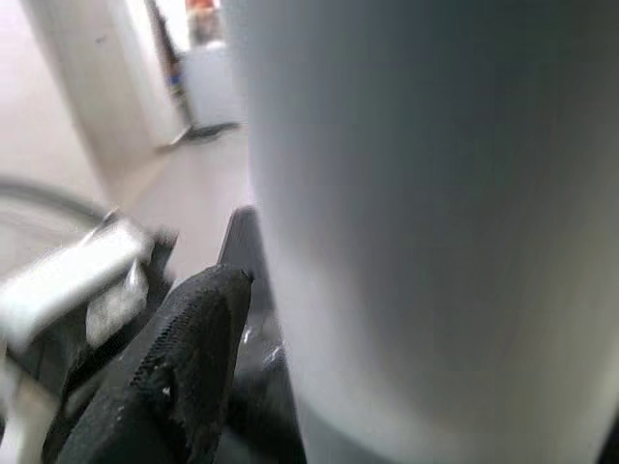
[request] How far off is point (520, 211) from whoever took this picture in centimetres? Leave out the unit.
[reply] 5.2
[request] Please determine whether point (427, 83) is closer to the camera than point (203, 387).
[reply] Yes
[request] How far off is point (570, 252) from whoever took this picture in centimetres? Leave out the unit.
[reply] 5.5
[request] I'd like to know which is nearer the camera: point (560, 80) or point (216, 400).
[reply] point (560, 80)
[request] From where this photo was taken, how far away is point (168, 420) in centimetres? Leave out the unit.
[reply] 6.0
